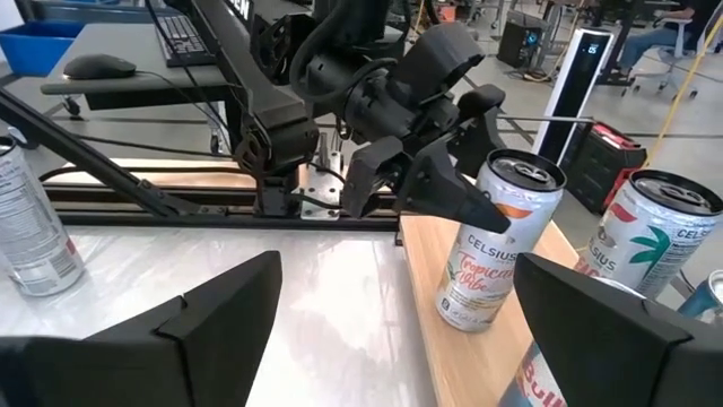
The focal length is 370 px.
**Question:** Looking at this frame, should the TCP go left to align with the blue Red Bull can at (x=702, y=306)?
**Answer:** no

**Question:** How far should the end effector advance along its axis to be level with the blue Red Bull can at (x=702, y=306)?
**Answer:** 0.080 metres

**Question:** Gripper-frame vertical error to the blue Red Bull can at (x=702, y=306)?
**Answer:** 0.074 metres down

